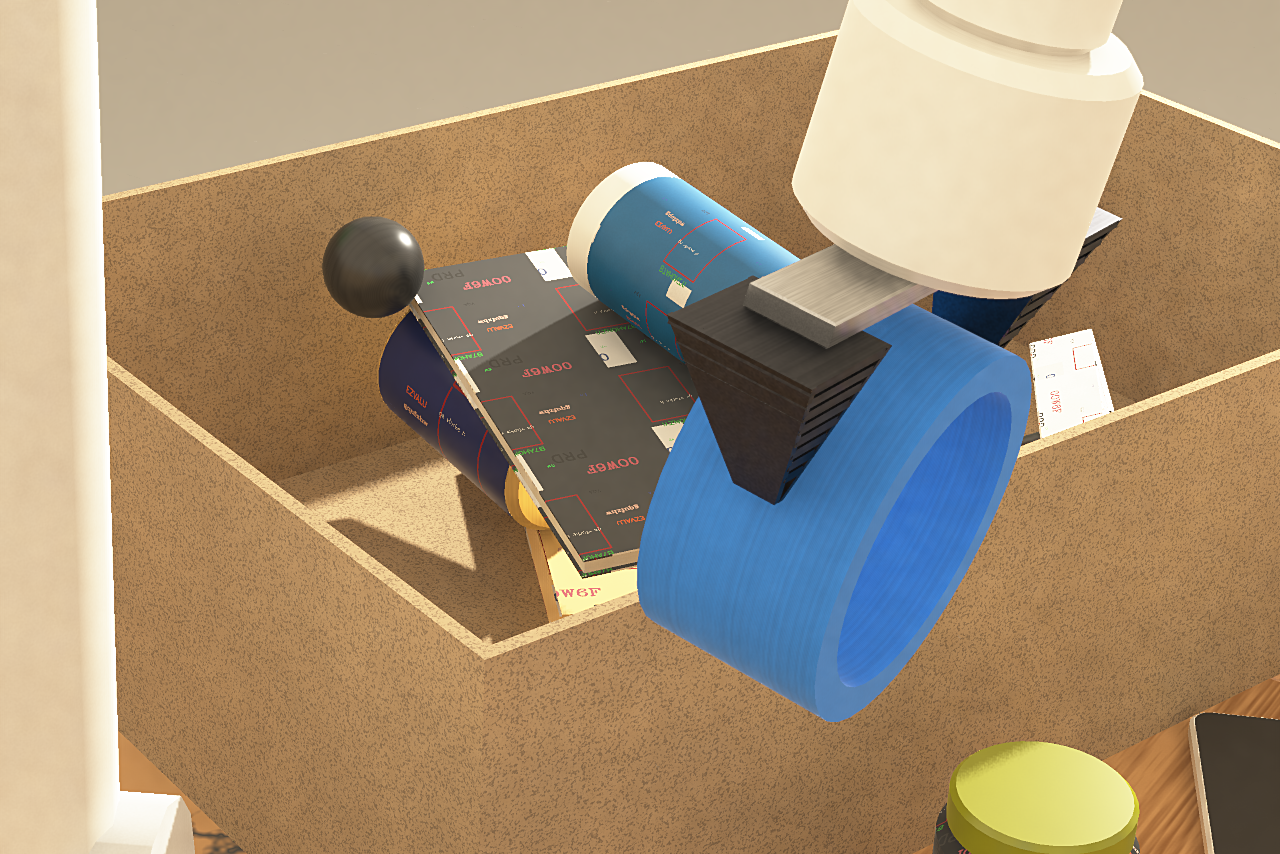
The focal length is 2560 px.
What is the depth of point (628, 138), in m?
1.313
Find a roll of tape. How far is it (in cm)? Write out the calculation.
Position in the image: (826, 526)
Opposite edges: (735, 668), (924, 309)
Apparent size = sqrt((924 - 735)**2 + (668 - 309)**2) = 406 px
Actual size ~ 9.2 cm
Distance from the camera = focal length * actual size / apparent size = 2560 * 9.2 / 406 = 58.0 cm
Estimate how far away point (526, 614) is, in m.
1.157
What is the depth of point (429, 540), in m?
1.211
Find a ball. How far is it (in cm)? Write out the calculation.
Position in the image: (373, 267)
Opposite edges: (322, 267), (424, 267)
Apparent size = 424 - 322 = 102 px
Actual size ~ 4.6 cm
Distance from the camera = focal length * actual size / apparent size = 2560 * 4.6 / 102 = 115.5 cm
